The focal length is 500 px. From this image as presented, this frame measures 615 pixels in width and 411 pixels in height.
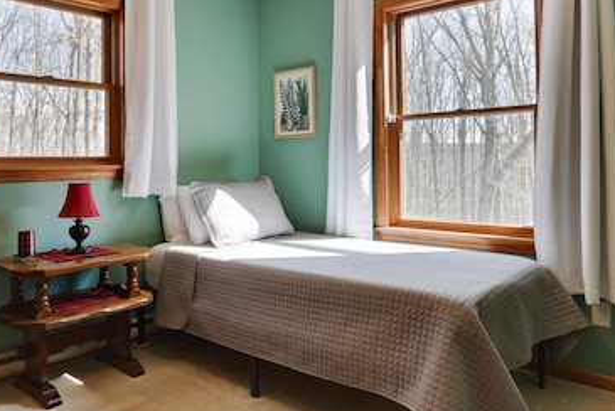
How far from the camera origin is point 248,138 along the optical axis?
12.6 feet

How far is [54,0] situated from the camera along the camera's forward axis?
9.12 feet

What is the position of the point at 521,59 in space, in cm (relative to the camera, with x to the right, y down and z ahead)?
(115, -79, 268)

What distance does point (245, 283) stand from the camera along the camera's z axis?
2492 millimetres

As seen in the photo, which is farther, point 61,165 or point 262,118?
point 262,118

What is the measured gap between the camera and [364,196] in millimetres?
3163

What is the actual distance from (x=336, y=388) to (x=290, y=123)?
6.15 feet

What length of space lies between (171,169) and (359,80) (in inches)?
51.6

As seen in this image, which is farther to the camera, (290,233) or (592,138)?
(290,233)

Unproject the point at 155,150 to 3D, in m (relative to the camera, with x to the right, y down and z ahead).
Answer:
(-0.95, -0.35, 3.12)

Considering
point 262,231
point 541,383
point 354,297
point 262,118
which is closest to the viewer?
point 354,297

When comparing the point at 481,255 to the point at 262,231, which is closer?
the point at 481,255

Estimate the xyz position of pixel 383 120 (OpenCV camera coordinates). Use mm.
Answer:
(478, -543, 3160)

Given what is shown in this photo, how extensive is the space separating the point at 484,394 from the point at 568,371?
1116mm

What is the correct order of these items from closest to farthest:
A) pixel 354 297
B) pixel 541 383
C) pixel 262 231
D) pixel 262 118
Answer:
pixel 354 297 < pixel 541 383 < pixel 262 231 < pixel 262 118

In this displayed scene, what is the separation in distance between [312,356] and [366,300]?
0.37 metres

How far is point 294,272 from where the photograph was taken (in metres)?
2.33

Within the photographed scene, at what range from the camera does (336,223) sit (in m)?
3.29

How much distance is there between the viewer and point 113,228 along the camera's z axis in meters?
3.07

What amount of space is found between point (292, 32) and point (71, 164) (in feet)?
5.80

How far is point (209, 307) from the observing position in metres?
2.64

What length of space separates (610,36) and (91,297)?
281 cm

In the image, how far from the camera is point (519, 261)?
7.92 ft
